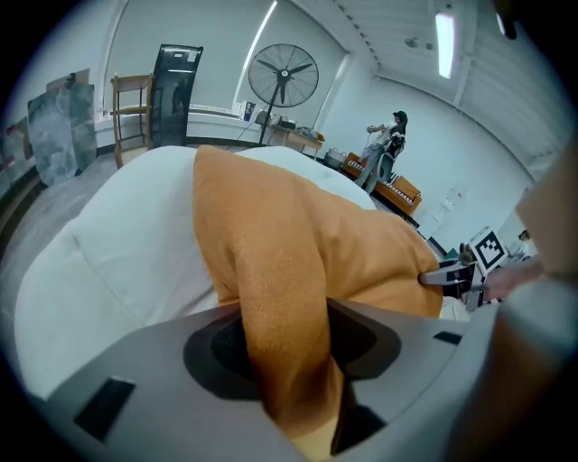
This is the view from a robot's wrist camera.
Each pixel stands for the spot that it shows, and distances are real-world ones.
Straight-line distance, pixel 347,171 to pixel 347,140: 1.04 m.
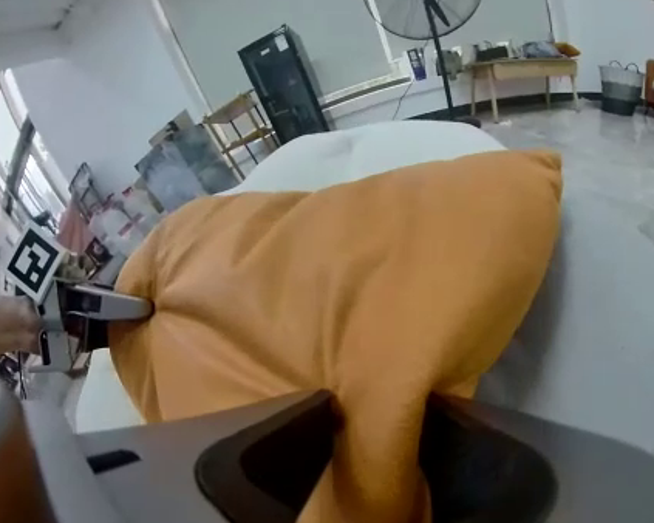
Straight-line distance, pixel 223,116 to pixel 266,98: 0.33 m.
